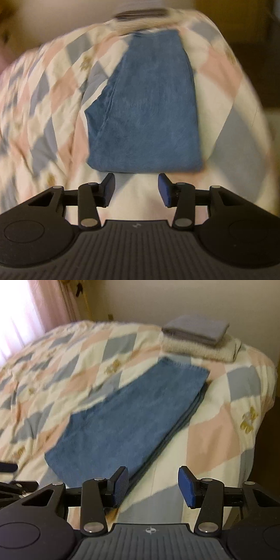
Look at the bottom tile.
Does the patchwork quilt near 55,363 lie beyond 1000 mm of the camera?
no

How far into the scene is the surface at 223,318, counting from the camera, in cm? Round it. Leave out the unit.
141

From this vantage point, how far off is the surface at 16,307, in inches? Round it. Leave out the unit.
56

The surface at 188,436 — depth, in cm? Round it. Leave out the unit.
42

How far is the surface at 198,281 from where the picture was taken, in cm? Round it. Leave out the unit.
131

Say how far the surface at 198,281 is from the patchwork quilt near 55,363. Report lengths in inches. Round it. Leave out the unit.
54

